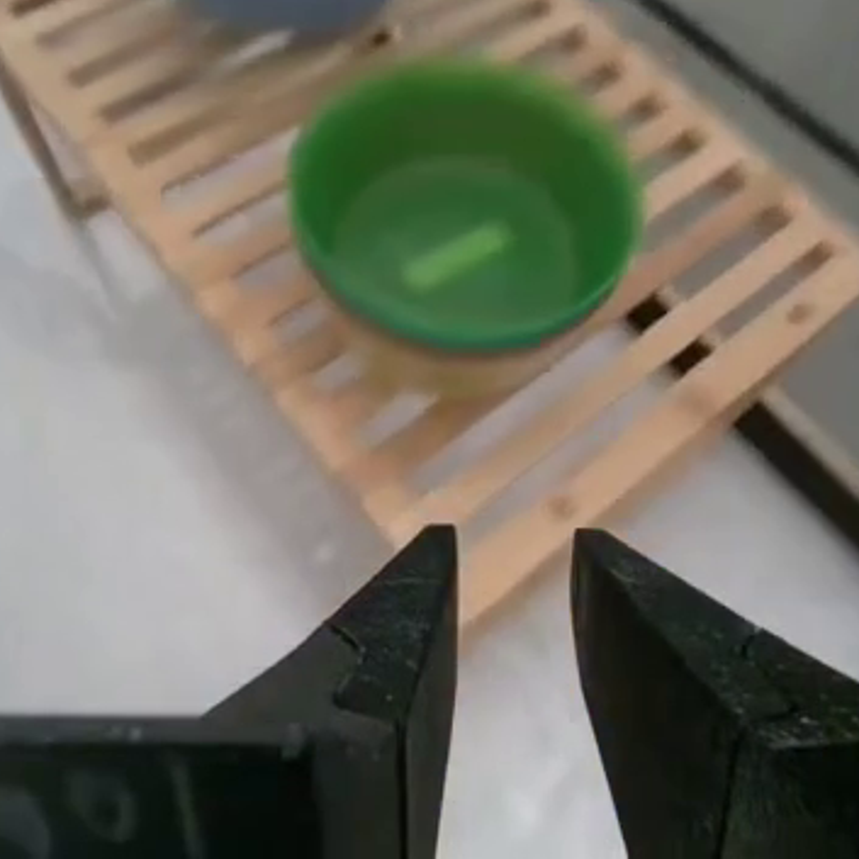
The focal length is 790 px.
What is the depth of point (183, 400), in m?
0.495
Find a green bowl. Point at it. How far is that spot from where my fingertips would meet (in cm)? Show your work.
Where the fingertips would meet: pixel (520, 561), depth ≈ 10.9 cm
Green bowl: pixel (466, 208), depth ≈ 30.6 cm
Ahead = object depth - fingertip depth = 30.6 - 10.9 = 19.7 cm
Right of the fingertips ≈ -0.2 cm
Down from the fingertips ≈ -10.3 cm
Straight-line distance = √(ahead² + right² + down²) = √(19.7² + (-0.2)² + (-10.3)²) = 22.2 cm
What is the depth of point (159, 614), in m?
0.438
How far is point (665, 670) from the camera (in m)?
0.070
